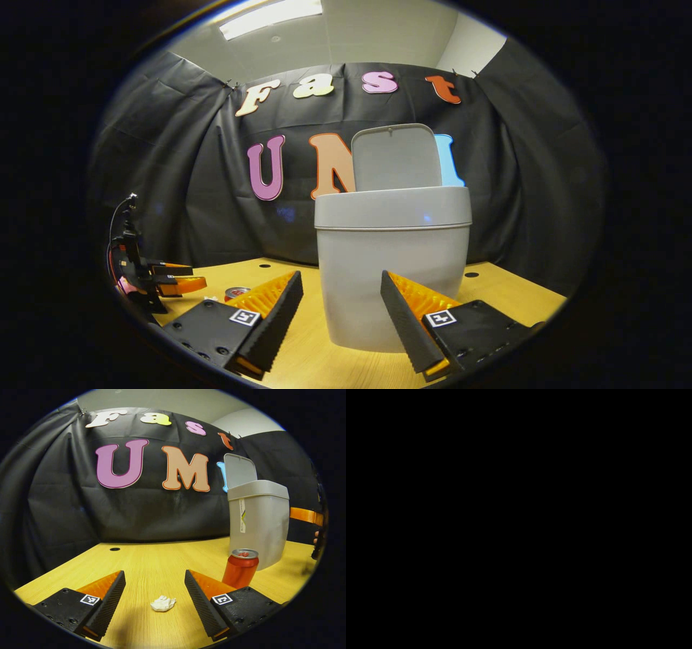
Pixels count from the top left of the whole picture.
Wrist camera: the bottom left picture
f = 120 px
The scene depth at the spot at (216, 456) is 681 millimeters.
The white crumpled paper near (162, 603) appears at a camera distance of 152 millimeters.
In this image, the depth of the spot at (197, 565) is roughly 337 millimeters.
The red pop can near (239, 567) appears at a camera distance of 130 millimeters.
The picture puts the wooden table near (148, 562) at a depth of 365 millimeters.
